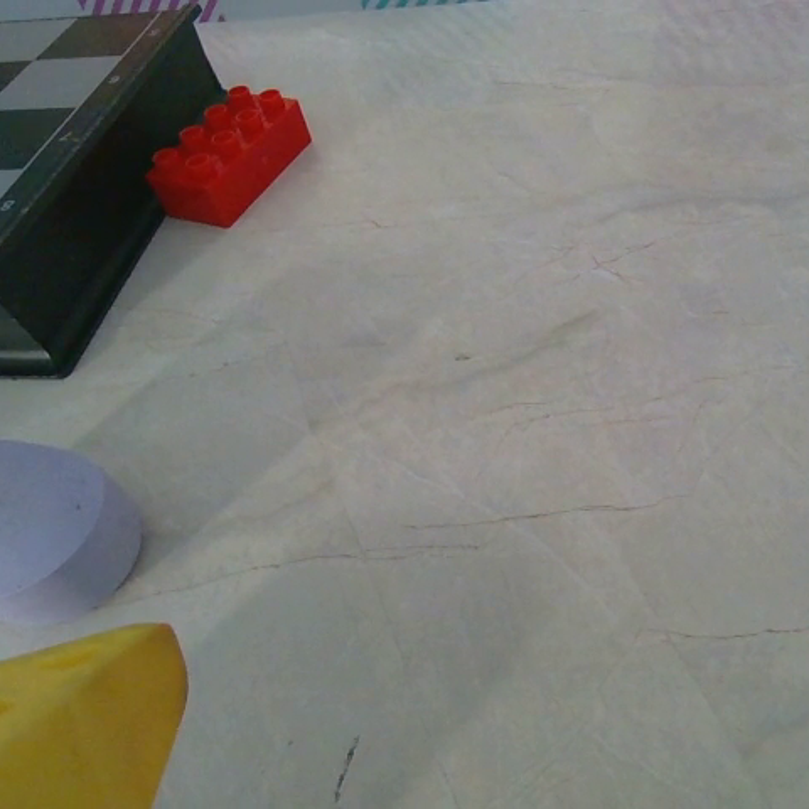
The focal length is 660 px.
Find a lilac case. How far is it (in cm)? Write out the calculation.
Pixel: (37, 531)
Edge pixels: (57, 449), (57, 621)
Apparent span = 621 - 449 = 172 px
Actual span ~ 4.2 cm
Depth = focal length * actual span / apparent span = 660 * 4.2 / 172 = 16.1 cm
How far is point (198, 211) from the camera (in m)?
0.26
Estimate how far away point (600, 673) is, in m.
0.15
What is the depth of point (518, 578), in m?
0.16
